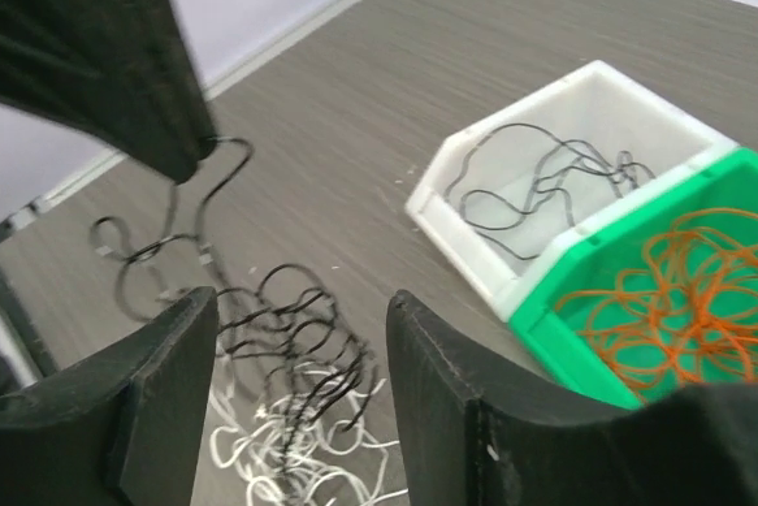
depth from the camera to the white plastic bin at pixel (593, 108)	43.9 centimetres
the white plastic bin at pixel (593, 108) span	18.6 centimetres
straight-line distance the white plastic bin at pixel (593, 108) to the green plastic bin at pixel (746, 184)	12.3 centimetres
